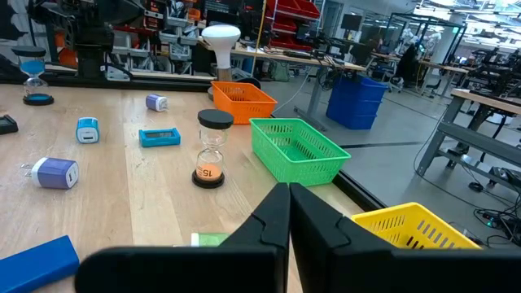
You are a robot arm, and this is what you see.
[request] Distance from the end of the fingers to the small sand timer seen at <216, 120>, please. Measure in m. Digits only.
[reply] 0.238
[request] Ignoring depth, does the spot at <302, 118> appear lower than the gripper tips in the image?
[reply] no
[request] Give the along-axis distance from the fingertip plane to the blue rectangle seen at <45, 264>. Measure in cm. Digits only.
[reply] 7.2
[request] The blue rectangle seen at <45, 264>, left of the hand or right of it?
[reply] left
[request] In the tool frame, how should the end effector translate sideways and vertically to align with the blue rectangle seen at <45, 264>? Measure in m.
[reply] 0.189 left and 0.110 down
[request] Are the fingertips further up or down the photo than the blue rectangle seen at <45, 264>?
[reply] up
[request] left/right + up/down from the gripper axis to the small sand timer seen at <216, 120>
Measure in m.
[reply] 0.068 left and 0.028 down
